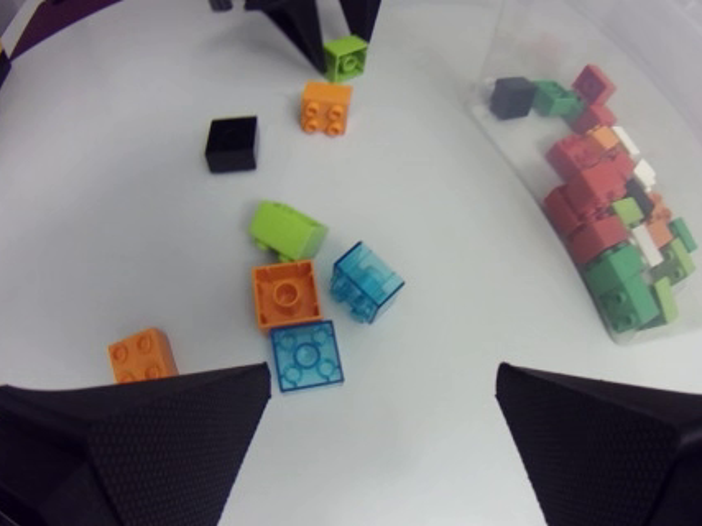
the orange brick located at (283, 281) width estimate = 3 cm
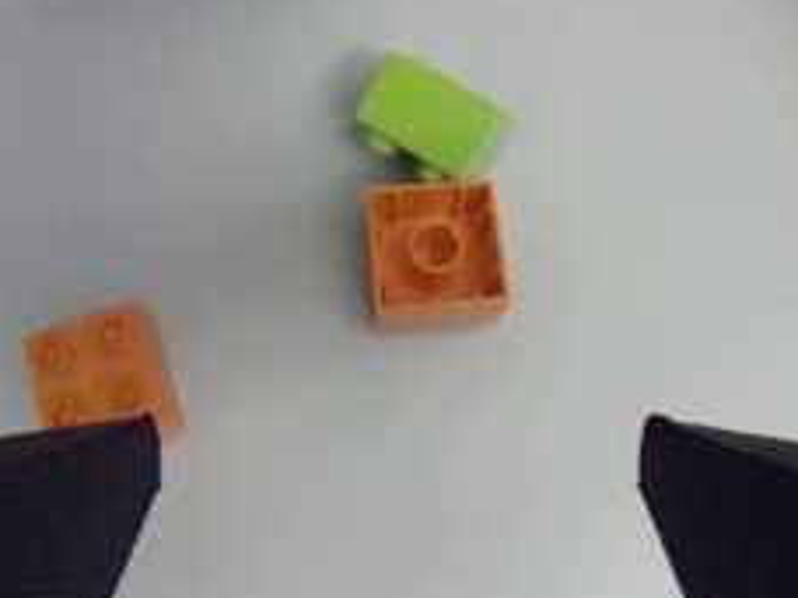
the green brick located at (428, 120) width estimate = 2 cm
